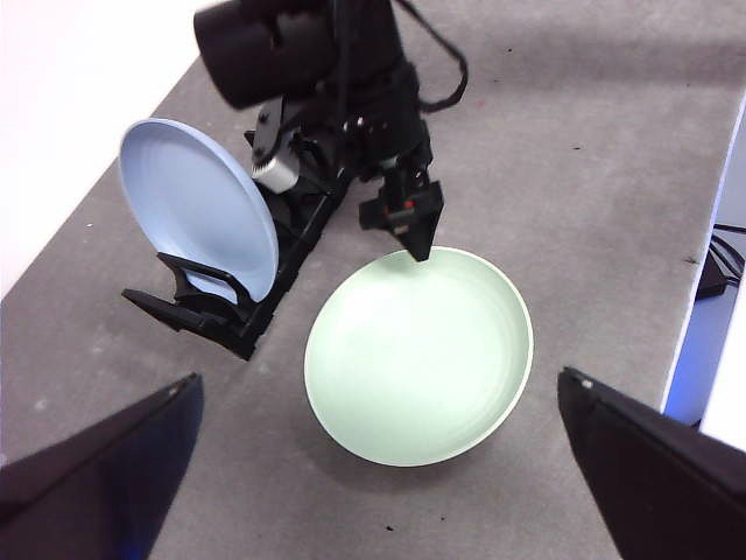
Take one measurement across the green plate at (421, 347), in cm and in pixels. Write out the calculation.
Physical span ≈ 19.8 cm
Edge pixels: (305, 357), (530, 357)
Apparent span = 530 − 305 = 225 px
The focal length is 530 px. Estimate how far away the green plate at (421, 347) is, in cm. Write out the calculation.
Distance = focal length × physical span ÷ apparent span = 530 × 19.8 ÷ 225 = 46.6 cm
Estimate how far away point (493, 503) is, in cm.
38.8
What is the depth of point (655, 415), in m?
0.10
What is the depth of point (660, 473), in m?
0.09
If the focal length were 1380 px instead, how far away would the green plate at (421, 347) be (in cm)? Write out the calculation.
Distance = focal length × physical span ÷ apparent span = 1380 × 19.8 ÷ 225 = 121.4 cm
